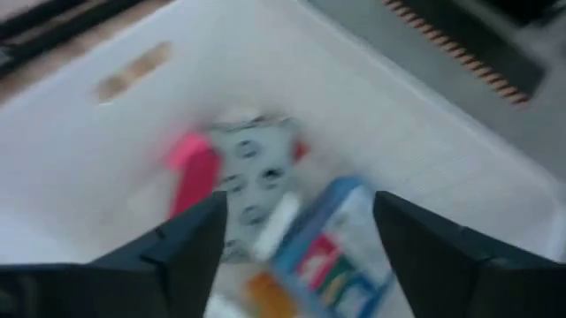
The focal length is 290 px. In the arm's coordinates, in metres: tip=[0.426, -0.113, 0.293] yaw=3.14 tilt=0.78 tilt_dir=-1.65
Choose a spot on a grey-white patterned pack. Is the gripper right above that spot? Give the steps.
Grey-white patterned pack: pixel (253, 168)
Spot straight below the gripper: (273, 261)
Offset right in the picture ≈ -0.027 m
Offset up in the picture ≈ 0.114 m
Picture right, in the arm's axes = (cos(yaw), sin(yaw)) = (cos(3.14), sin(3.14)) = (-1.000, 0.002)
Picture up, in the arm's axes = (-sin(yaw), cos(yaw)) = (-0.002, -1.000)
Move = offset right × picture right + offset up × picture up = -0.027 × (-1.000, 0.002) + 0.114 × (-0.002, -1.000) = (0.027, -0.114) m
Goal = tip + move = (0.426, -0.113) + (0.027, -0.114) = (0.453, -0.227) m
Distance to move = √(0.027² + (-0.114)²) = 0.117 m
Lined up (within 0.02 m)? 0.117 ≥ 0.02, so no
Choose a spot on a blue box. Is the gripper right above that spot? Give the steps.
Blue box: pixel (334, 237)
Spot straight below the gripper: (273, 261)
Offset right in the picture ≈ 0.072 m
Offset up in the picture ≈ 0.027 m
Picture right, in the arm's axes = (cos(yaw), sin(yaw)) = (cos(3.14), sin(3.14)) = (-1.000, 0.002)
Picture up, in the arm's axes = (-sin(yaw), cos(yaw)) = (-0.002, -1.000)
Move = offset right × picture right + offset up × picture up = 0.072 × (-1.000, 0.002) + 0.027 × (-0.002, -1.000) = (-0.072, -0.027) m
Goal = tip + move = (0.426, -0.113) + (-0.072, -0.027) = (0.354, -0.140) m
Distance to move = √((-0.072)² + (-0.027)²) = 0.077 m
Lined up (within 0.02 m)? 0.077 ≥ 0.02, so no
